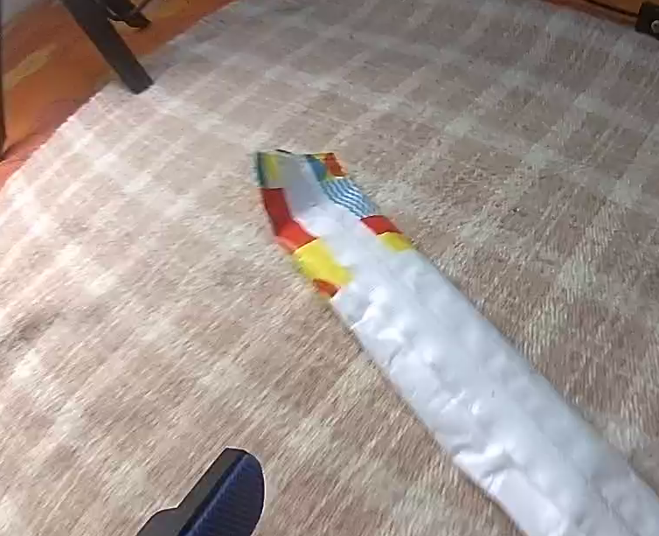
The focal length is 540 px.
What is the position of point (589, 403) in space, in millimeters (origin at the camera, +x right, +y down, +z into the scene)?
(78, 42, 146)

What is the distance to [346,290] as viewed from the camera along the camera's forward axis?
6.73 inches

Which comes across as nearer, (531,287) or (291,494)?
(291,494)

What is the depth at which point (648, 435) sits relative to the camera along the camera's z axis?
0.443 feet

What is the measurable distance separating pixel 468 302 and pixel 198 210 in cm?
12.4

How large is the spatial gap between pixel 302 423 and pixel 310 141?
0.430 ft

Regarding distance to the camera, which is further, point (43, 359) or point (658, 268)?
point (43, 359)

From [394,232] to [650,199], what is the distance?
104mm

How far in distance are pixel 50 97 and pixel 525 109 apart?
35.0cm

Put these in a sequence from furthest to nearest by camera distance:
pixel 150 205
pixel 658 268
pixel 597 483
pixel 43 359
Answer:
pixel 150 205 → pixel 43 359 → pixel 658 268 → pixel 597 483

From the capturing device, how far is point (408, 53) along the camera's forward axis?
27.1 centimetres

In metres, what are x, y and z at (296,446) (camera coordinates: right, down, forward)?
(-0.012, 0.054, 0.160)

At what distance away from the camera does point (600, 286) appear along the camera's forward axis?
16.9cm

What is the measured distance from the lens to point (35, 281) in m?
0.232

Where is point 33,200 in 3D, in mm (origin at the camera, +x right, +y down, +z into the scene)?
(-172, -39, 273)

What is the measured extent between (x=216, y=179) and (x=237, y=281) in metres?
0.061

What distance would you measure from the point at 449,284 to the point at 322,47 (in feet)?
0.608

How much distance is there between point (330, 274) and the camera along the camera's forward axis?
175 millimetres

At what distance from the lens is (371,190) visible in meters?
0.216

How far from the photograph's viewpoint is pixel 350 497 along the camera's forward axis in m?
0.147

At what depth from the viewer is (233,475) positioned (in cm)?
10.0

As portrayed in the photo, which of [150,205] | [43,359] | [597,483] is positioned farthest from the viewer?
[150,205]

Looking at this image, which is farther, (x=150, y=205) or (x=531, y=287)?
(x=150, y=205)
